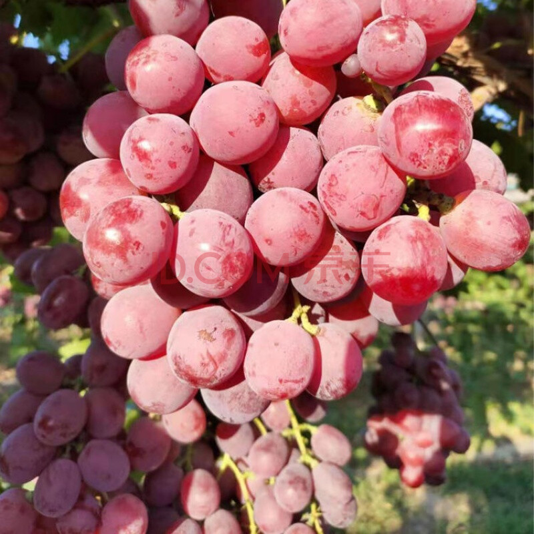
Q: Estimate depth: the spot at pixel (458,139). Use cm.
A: 21.7 centimetres
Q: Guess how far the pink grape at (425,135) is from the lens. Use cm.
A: 21.7 centimetres
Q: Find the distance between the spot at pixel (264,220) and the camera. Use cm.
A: 23.2 centimetres
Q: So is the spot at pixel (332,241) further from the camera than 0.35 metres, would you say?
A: nope
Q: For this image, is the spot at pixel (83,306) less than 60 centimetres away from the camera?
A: yep
